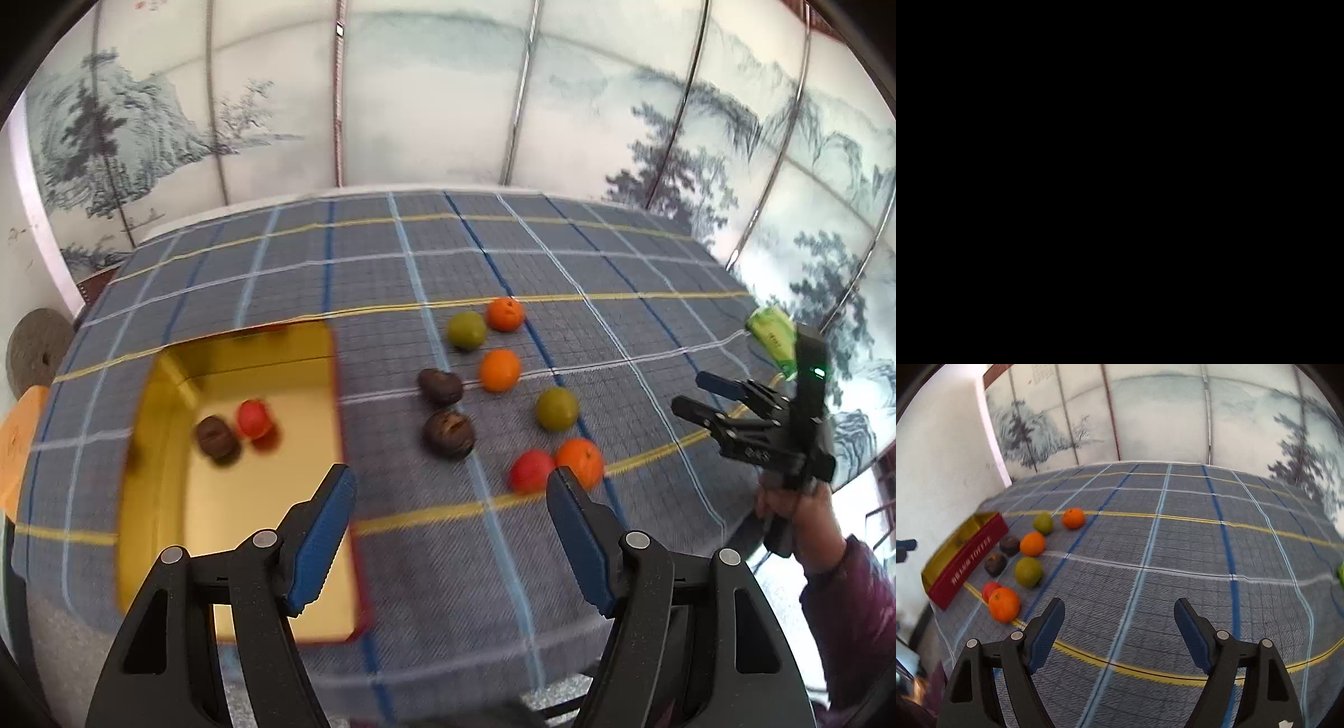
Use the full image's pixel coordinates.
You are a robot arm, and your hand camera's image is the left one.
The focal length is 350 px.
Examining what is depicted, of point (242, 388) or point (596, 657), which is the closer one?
point (596, 657)

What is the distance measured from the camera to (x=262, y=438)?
0.817 ft

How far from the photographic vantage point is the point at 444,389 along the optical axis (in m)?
0.267

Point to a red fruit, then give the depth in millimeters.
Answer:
(255, 418), 231 millimeters

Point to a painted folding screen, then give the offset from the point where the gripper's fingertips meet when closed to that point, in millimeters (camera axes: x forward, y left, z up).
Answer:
[449,100], offset (571, 1, 779)

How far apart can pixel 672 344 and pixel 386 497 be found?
15.09 inches

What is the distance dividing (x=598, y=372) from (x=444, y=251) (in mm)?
252

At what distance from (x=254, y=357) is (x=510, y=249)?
1.199ft

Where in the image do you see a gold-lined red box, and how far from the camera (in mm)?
(168,504), 196 mm

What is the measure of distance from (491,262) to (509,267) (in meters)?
0.026

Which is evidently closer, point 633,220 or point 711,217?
point 633,220

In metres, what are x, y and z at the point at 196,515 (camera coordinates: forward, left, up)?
(0.197, 0.196, -0.105)

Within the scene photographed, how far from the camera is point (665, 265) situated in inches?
20.56

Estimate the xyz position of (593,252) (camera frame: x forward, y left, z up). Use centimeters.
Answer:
(49.8, -23.3, 20.6)

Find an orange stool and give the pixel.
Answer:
[16, 443]

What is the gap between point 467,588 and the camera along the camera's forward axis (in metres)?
0.199

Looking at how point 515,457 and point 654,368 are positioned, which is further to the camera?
point 654,368

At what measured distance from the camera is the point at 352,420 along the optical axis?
27.0 centimetres

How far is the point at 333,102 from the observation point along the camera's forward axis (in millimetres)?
646

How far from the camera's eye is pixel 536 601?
0.638 ft

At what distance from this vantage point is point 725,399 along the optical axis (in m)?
0.327

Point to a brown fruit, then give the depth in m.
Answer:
(217,438), 0.221 m
